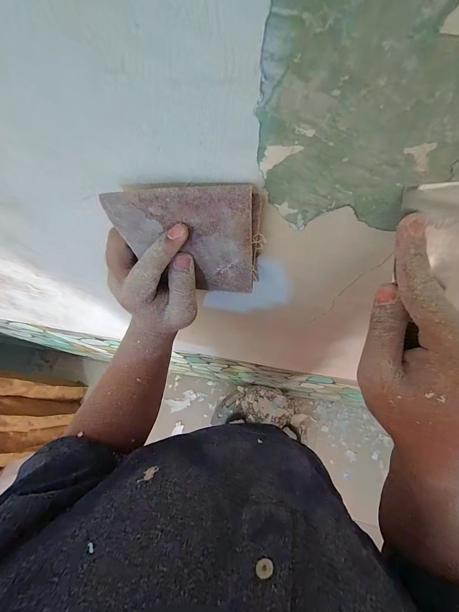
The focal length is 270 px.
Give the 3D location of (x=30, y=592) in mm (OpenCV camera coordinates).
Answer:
(-119, 172, 162)

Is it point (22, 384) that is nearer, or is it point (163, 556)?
point (163, 556)

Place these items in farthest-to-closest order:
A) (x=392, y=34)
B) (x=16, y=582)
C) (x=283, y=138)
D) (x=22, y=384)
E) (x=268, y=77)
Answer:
(x=22, y=384) → (x=16, y=582) → (x=283, y=138) → (x=268, y=77) → (x=392, y=34)

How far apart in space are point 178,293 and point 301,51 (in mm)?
173

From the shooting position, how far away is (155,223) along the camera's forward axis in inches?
7.73

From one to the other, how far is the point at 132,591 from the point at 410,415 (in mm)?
200

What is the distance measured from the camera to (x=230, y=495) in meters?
0.237

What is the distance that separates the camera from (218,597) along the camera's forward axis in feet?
0.521

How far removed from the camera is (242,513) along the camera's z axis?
216 millimetres

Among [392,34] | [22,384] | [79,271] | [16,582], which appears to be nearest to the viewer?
[392,34]

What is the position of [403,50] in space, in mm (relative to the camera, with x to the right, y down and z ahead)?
(64, -94, 97)

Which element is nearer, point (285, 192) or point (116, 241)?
point (285, 192)

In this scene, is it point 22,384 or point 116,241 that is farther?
point 22,384

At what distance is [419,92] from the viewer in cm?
10.8

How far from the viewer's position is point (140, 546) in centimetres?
18.5

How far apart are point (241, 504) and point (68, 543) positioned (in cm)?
12.8

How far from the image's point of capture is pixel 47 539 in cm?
19.1

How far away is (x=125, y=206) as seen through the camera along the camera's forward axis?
181mm

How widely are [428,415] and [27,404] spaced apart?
1.784 metres

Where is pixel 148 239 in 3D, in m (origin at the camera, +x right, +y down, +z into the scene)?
(-0.063, -0.052, 0.212)

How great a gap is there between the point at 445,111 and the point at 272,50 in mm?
79

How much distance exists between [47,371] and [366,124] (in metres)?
2.278

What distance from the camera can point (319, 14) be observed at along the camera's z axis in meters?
0.094
